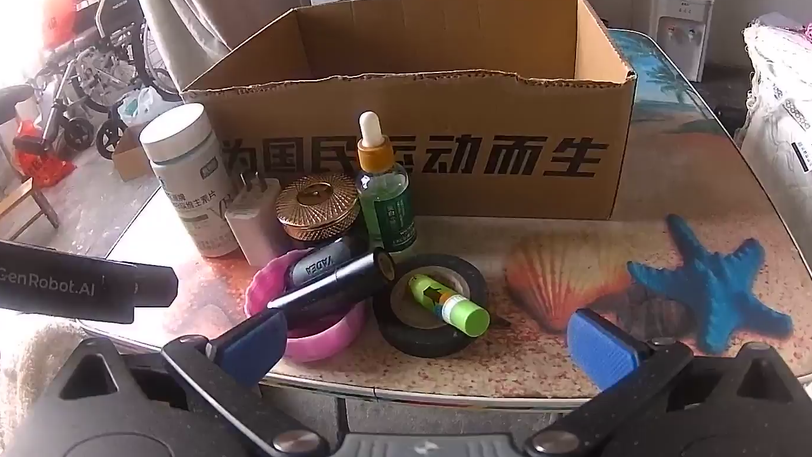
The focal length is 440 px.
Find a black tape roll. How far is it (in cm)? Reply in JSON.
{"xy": [412, 329], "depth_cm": 24.1}
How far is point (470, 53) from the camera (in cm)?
46.0
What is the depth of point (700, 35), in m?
1.376
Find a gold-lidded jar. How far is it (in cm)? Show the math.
Pixel: (317, 207)
Opposite edges: (276, 214), (358, 200)
Size in the image = sqrt((358 - 276)^2 + (214 - 200)^2) = 83 px
Actual size ≈ 5.7 cm
Depth = focal length * actual size / size in the image = 440 * 5.7 / 83 = 30.2 cm
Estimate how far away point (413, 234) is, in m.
0.306
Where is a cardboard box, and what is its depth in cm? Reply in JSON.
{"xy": [503, 95], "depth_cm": 25.4}
